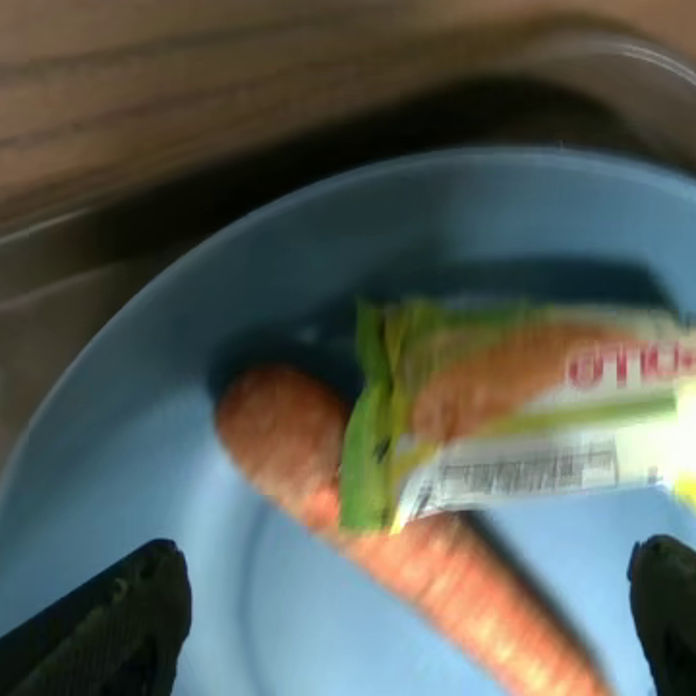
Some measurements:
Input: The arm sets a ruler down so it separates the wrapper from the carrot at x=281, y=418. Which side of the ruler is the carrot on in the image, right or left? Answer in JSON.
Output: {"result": "left"}
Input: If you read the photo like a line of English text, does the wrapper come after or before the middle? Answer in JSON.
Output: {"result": "after"}
